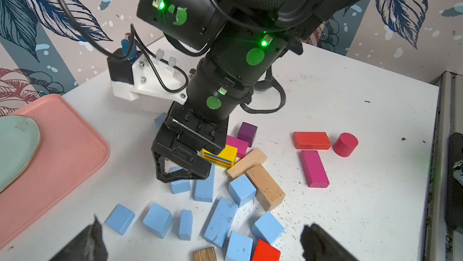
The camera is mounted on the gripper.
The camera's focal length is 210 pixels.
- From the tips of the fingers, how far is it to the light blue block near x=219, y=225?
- roughly 236 millimetres
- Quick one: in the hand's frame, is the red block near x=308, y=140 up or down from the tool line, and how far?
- down: 136 millimetres
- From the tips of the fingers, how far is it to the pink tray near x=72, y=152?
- roughly 405 millimetres
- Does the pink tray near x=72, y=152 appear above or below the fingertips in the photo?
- above
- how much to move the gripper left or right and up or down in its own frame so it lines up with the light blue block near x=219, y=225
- right: 28 millimetres; down: 186 millimetres
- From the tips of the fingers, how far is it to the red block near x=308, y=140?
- roughly 363 millimetres
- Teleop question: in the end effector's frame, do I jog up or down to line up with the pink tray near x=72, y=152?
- down
